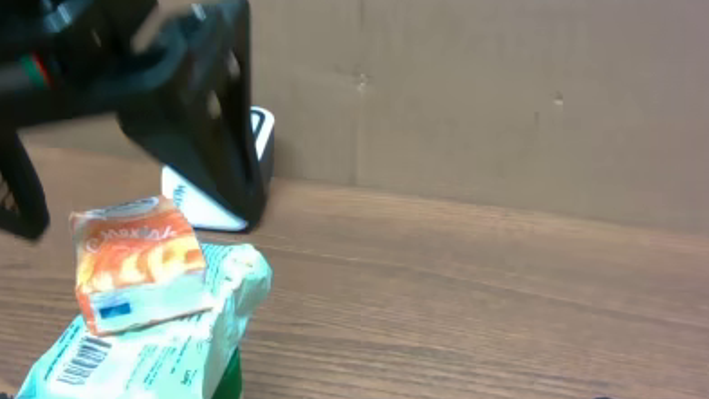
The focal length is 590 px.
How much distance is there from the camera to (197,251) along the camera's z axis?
0.811 feet

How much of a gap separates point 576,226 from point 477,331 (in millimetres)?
220

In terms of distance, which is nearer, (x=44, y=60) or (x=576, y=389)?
(x=44, y=60)

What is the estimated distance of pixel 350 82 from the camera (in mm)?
617

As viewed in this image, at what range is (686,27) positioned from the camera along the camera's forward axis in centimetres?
52.7

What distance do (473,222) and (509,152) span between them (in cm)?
8.1

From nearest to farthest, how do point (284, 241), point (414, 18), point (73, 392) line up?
point (73, 392) < point (284, 241) < point (414, 18)

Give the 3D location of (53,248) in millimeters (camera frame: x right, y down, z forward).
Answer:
(-271, 44, 501)

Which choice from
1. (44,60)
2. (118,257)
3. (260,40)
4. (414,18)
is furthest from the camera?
(260,40)

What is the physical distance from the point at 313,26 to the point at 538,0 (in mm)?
216

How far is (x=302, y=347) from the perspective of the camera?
398mm

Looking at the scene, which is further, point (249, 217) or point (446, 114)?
point (446, 114)

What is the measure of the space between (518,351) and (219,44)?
321mm

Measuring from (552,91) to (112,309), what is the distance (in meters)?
0.469

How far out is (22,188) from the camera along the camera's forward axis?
235 mm

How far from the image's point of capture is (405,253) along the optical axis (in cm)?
52.7

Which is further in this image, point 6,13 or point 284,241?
point 284,241

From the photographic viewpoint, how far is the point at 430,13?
57.2 cm

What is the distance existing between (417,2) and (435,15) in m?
0.021

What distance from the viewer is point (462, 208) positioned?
0.618 metres

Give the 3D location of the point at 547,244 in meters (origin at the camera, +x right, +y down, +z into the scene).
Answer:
(0.175, 0.042, 0.555)

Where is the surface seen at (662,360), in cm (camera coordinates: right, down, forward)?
(20.6, 10.8, 41.0)

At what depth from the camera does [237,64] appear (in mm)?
191
